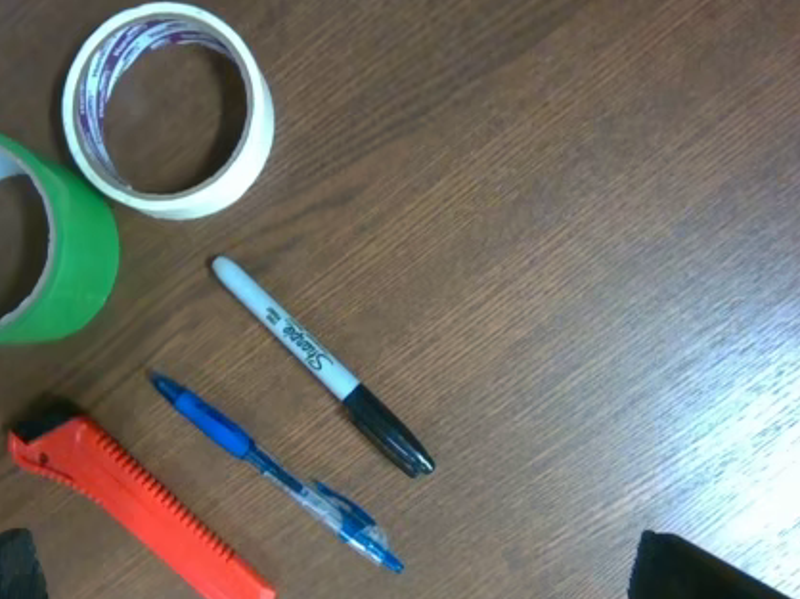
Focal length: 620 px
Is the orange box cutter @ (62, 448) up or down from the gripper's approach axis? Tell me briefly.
The gripper should go down.
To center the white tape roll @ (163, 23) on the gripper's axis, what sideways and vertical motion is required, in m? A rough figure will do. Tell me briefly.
It's 0.08 metres to the left and 0.08 metres up.
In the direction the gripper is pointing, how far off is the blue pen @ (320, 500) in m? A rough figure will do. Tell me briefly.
Approximately 0.16 metres.
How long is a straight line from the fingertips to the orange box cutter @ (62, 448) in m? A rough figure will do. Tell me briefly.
It measures 0.23 metres.
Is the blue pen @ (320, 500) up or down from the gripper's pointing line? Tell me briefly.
Move down.
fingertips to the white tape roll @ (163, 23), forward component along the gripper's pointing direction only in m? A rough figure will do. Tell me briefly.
Roughly 0.23 metres ahead of the tips.
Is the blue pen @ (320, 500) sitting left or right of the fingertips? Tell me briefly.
From what I can see, left.
